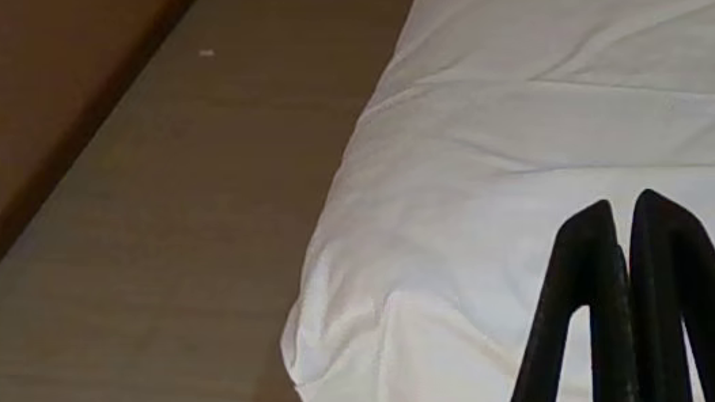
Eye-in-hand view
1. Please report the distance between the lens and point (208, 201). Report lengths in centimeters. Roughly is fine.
131 centimeters
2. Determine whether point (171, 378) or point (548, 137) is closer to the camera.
point (548, 137)
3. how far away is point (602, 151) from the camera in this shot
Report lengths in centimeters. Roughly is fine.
47 centimeters
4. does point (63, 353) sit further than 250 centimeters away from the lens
nope
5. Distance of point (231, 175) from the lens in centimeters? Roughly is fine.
133 centimeters
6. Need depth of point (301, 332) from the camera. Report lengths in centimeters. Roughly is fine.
48 centimeters
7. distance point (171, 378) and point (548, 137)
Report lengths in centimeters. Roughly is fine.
74 centimeters
